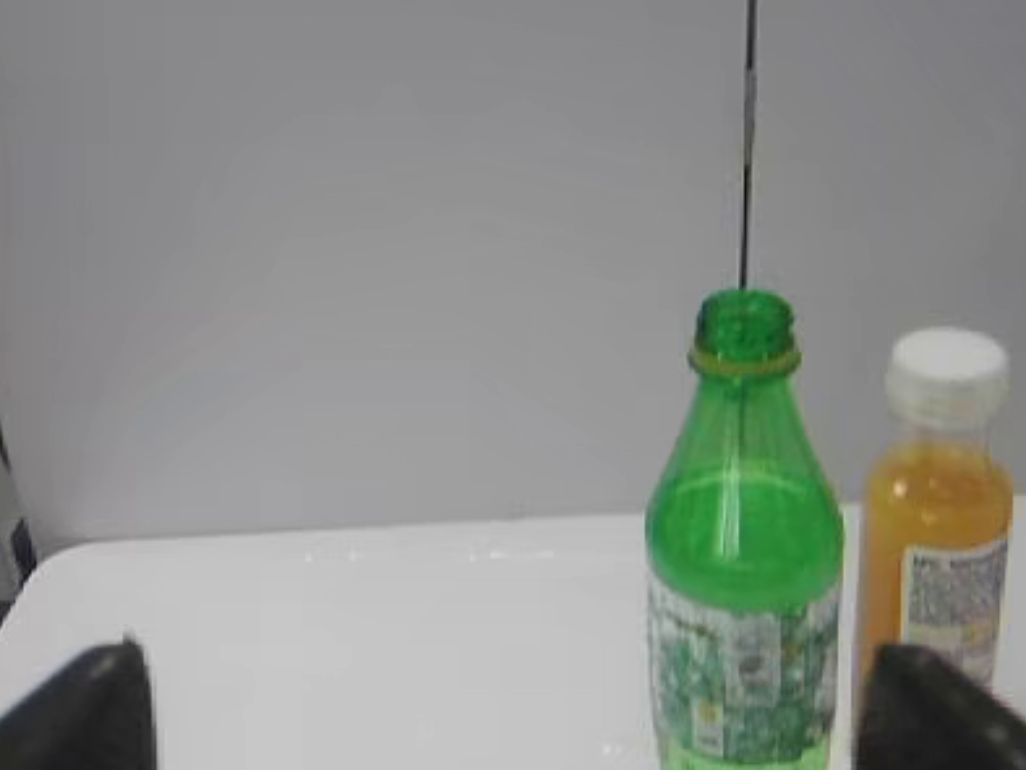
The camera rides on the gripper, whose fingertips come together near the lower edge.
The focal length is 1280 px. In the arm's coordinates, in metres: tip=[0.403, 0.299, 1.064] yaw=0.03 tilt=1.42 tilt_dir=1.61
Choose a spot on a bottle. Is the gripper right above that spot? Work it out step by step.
Bottle: pixel (750, 646)
Going straight down, the gripper lands: below the image
Gap right in the image ≈ 0.075 m
Gap up in the image ≈ 0.211 m
Image right, in the arm's axes = (cos(yaw), sin(yaw)) = (cos(0.03), sin(0.03)) = (1.000, 0.030)
Image up, in the arm's axes = (-sin(yaw), cos(yaw)) = (-0.030, 1.000)
Move = gap right · image right + gap up · image up = 0.075 · (1.000, 0.030) + 0.211 · (-0.030, 1.000) = (0.069, 0.213) m
Target = tip + move = (0.403, 0.299) + (0.069, 0.213) = (0.472, 0.512) m
Length of the move = √(0.069² + 0.213²) = 0.224 m
Lined up (within 0.02 m)? 0.224 ≥ 0.02, so no
